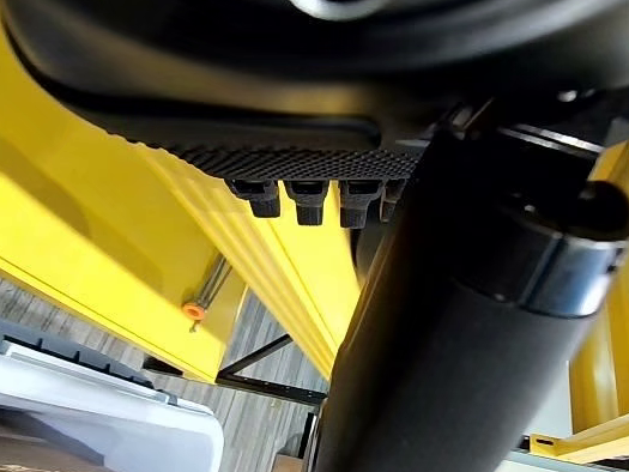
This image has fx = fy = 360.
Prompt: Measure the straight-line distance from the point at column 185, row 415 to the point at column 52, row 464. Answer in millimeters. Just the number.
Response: 110

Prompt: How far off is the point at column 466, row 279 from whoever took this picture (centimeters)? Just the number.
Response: 5.2

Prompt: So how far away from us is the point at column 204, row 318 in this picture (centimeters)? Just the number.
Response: 79.4

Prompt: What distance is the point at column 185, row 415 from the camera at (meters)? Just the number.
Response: 0.357

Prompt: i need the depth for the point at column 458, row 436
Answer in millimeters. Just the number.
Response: 65

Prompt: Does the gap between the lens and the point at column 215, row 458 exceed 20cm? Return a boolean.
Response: True

